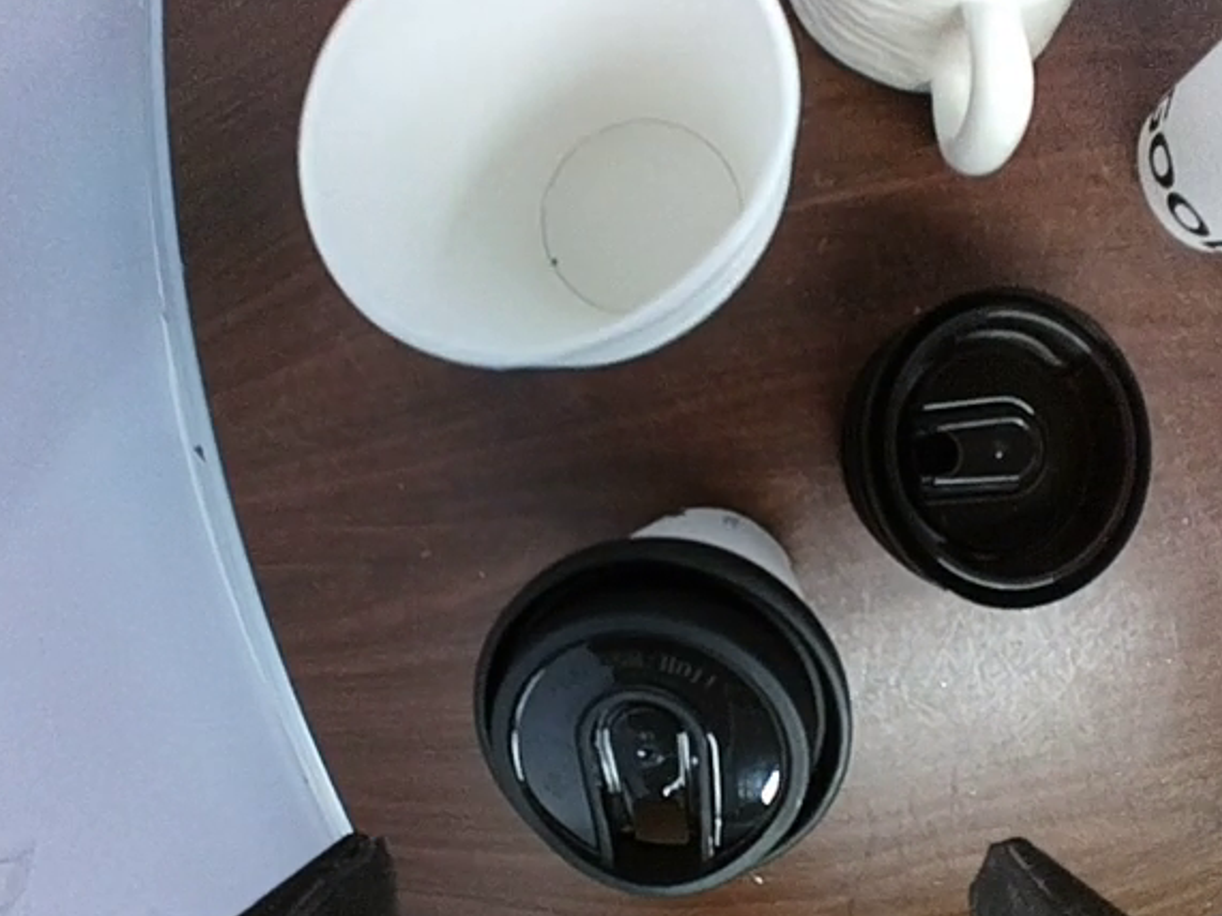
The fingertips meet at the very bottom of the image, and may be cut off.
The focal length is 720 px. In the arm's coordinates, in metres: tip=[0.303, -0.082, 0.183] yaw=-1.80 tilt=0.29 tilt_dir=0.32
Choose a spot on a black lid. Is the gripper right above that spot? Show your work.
Black lid: at (994, 424)
Where the gripper would land: (726, 725)
Gap right in the image ≈ 0.070 m
Gap up in the image ≈ 0.061 m
Image right, in the arm's axes = (cos(yaw), sin(yaw)) = (cos(-1.80), sin(-1.80)) = (-0.227, -0.974)
Image up, in the arm's axes = (-sin(yaw), cos(yaw)) = (0.974, -0.227)
Move = gap right × image right + gap up × image up = 0.070 × (-0.227, -0.974) + 0.061 × (0.974, -0.227) = (0.044, -0.082) m
Target = tip + move = (0.303, -0.082) + (0.044, -0.082) = (0.347, -0.164) m
Distance to move = √(0.044² + (-0.082)²) = 0.093 m
Lined up (within 0.02 m)? 0.093 ≥ 0.02, so no
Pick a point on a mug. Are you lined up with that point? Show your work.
Mug: at (546, 168)
Where the gripper would land: (726, 725)
Gap right in the image ≈ -0.063 m
Gap up in the image ≈ 0.138 m
Image right, in the arm's axes = (cos(yaw), sin(yaw)) = (cos(-1.80), sin(-1.80)) = (-0.227, -0.974)
Image up, in the arm's axes = (-sin(yaw), cos(yaw)) = (0.974, -0.227)
Move = gap right × image right + gap up × image up = -0.063 × (-0.227, -0.974) + 0.138 × (0.974, -0.227) = (0.149, 0.030) m
Target = tip + move = (0.303, -0.082) + (0.149, 0.030) = (0.452, -0.052) m
Distance to move = √(0.149² + 0.030²) = 0.152 m
Lined up (within 0.02 m)? 0.152 ≥ 0.02, so no
